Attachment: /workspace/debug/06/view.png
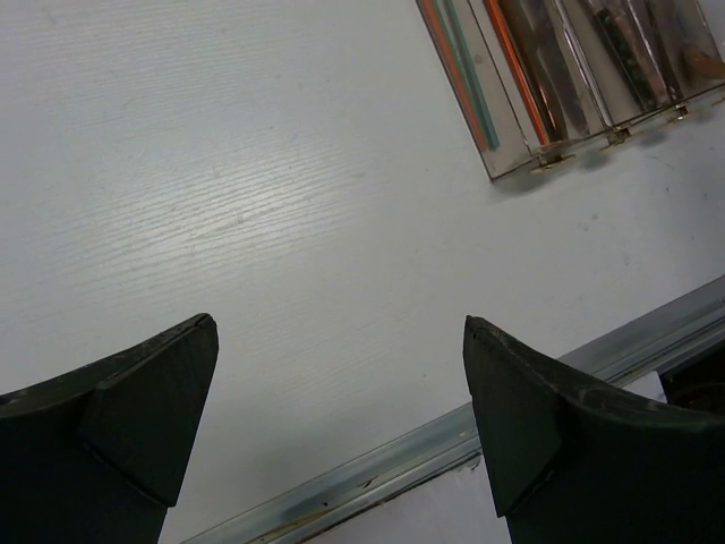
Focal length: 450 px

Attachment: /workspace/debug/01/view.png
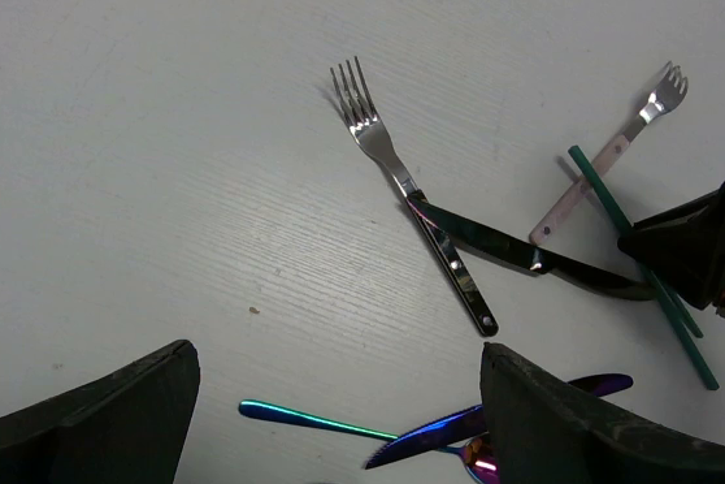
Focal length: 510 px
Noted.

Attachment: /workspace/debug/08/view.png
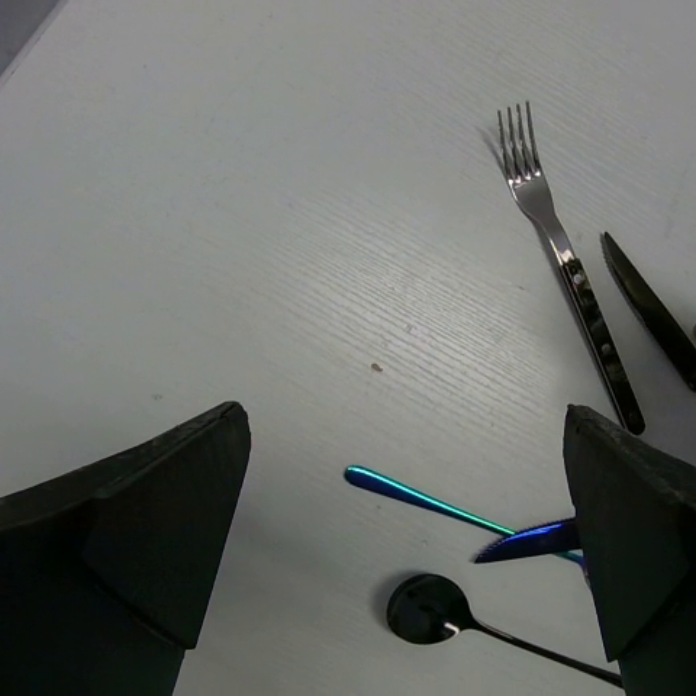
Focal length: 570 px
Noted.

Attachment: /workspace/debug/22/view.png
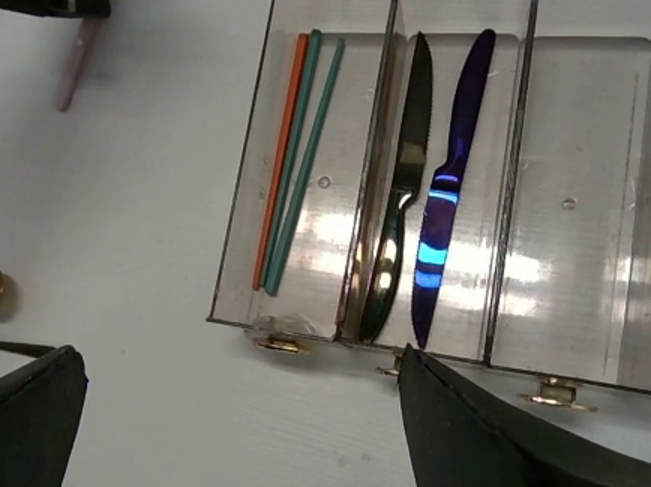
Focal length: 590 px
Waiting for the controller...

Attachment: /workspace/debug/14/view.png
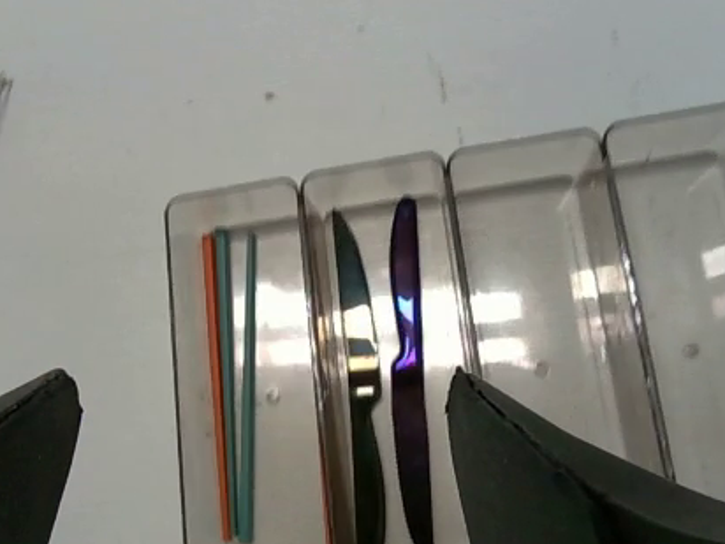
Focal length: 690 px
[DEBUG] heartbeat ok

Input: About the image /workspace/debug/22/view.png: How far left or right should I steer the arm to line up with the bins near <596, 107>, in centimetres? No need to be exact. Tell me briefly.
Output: I'd say 21 cm right.
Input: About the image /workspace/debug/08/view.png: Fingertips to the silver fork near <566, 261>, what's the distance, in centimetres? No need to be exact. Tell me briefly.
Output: 23 cm from the fingertips.
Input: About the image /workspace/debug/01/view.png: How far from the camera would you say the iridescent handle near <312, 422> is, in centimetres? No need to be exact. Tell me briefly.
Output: 33 cm from the camera.
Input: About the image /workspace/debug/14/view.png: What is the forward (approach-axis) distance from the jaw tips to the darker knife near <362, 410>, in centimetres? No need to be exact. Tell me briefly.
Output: Something like 13 cm.
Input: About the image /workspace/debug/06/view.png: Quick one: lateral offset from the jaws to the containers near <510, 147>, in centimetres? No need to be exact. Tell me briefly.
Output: Roughly 15 cm right.
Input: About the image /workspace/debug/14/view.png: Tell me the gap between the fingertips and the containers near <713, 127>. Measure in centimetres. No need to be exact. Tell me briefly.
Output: I'd put it at 33 cm.
